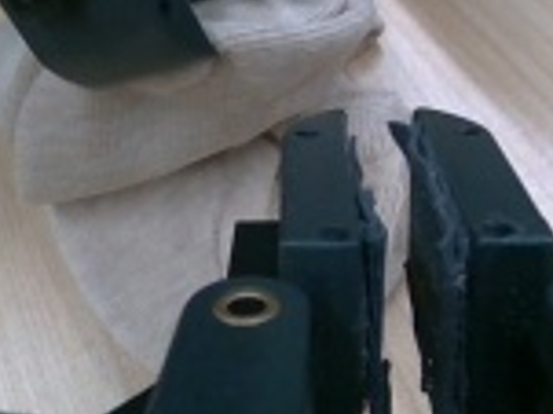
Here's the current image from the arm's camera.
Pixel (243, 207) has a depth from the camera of seventeen centimetres.
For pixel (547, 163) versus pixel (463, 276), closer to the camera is pixel (463, 276).
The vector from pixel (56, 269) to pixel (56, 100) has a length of four centimetres.
